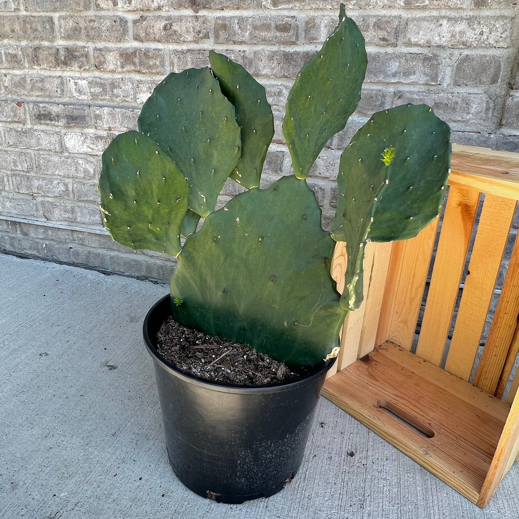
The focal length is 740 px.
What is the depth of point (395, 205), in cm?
106.2
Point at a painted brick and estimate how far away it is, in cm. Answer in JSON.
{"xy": [459, 31], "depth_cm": 132.4}
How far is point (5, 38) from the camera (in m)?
1.69
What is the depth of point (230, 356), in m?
1.14
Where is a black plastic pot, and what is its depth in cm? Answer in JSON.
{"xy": [231, 426], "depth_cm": 107.3}
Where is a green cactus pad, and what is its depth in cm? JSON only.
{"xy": [263, 278], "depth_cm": 110.7}
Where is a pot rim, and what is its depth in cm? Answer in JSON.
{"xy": [223, 385], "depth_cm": 103.5}
